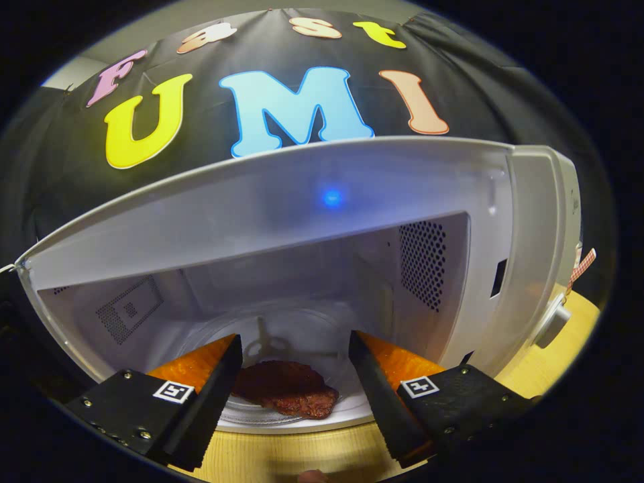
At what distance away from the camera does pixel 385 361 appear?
0.104 metres

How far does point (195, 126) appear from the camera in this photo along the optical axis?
1.299ft

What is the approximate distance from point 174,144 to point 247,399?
582mm

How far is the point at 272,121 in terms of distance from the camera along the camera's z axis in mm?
436

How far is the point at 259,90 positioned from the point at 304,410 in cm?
67.0

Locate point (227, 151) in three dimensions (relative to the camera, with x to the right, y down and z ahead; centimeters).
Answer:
(-20.8, -24.0, 43.1)

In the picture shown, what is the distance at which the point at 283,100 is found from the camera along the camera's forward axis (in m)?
0.426

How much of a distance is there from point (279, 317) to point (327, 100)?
0.558 m

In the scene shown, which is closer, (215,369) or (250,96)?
(215,369)

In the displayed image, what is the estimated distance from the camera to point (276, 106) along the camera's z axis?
1.404ft

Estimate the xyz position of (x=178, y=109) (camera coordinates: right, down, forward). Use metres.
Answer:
(-0.350, -0.404, 0.370)

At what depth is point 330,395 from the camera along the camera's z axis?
13.8 cm

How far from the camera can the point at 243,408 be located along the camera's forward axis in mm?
135

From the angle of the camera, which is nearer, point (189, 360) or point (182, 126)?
point (189, 360)

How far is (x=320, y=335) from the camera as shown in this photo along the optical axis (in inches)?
9.37

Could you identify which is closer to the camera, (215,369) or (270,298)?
(215,369)

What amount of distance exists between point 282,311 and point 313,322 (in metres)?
0.051
